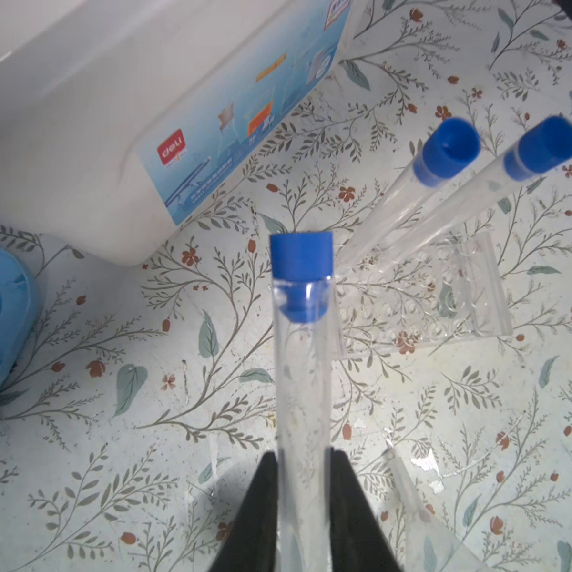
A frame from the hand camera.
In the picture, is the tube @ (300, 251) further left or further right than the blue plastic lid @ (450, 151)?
left
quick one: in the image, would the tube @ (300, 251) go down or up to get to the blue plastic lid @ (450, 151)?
up
